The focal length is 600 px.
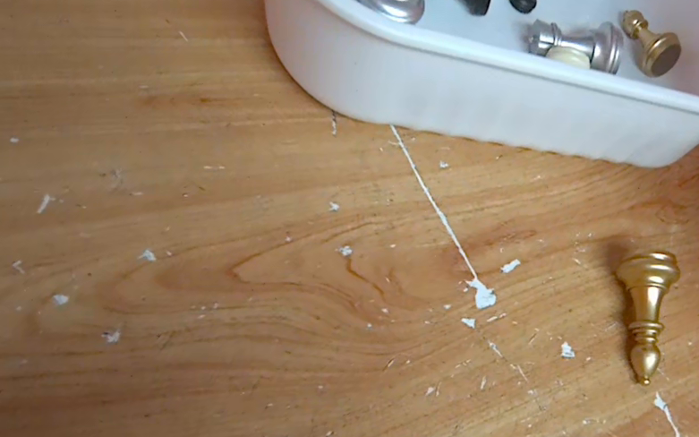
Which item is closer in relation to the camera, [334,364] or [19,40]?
[334,364]

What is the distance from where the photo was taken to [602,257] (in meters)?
0.27

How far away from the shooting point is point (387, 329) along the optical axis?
23.3 cm

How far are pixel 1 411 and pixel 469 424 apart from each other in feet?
0.46

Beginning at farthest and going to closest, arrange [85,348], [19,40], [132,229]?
1. [19,40]
2. [132,229]
3. [85,348]

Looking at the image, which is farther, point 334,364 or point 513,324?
point 513,324

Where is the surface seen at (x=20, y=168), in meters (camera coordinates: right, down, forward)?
(-0.098, -0.012, 0.237)

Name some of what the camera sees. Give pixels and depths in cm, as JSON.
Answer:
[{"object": "gold pawn", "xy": [653, 46], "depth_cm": 32.6}, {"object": "white storage box", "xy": [507, 107], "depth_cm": 25.3}]

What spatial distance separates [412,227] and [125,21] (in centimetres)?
12.6

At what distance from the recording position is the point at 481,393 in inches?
8.92

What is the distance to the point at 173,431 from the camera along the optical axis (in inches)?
8.02

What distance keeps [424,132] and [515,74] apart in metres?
0.05

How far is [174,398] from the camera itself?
20.9 centimetres

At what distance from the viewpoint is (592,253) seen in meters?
0.27

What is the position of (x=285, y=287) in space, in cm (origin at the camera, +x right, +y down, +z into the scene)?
(-2.0, 2.4, 23.4)

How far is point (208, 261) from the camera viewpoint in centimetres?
23.4

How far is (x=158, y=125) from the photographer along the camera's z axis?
25.5 centimetres

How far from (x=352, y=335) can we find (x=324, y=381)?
19 mm
